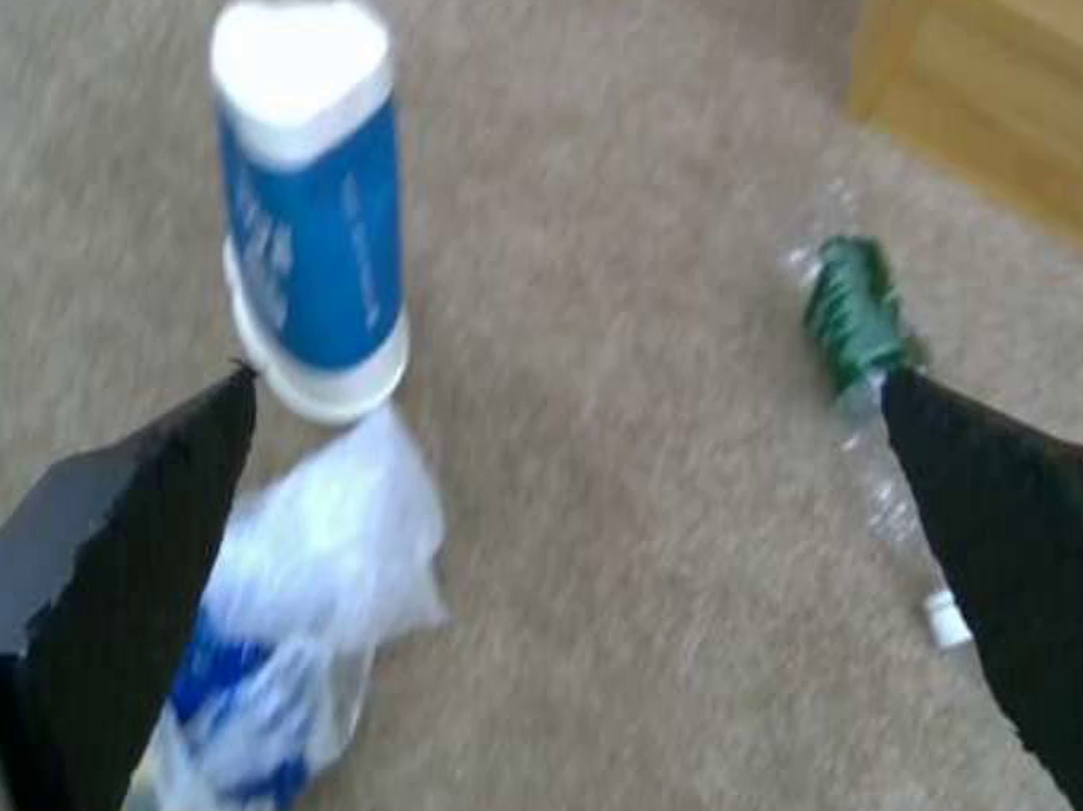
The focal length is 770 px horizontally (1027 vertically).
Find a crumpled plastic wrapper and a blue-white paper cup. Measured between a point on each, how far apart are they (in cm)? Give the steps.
Crumpled plastic wrapper: pixel (288, 608), depth ≈ 25.6 cm
Blue-white paper cup: pixel (312, 244), depth ≈ 29.4 cm
Gap in the image plane ≈ 9.7 cm
Depth gap = 29.4 − 25.6 = 3.8 cm
Distance = √(gap in the image plane² + depth gap²) = √(9.7² + 3.8²) = 10.4 cm
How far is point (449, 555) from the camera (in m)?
0.334
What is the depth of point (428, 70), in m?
0.463
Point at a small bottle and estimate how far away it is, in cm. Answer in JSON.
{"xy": [861, 322], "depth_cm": 36.7}
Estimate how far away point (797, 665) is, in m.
0.345
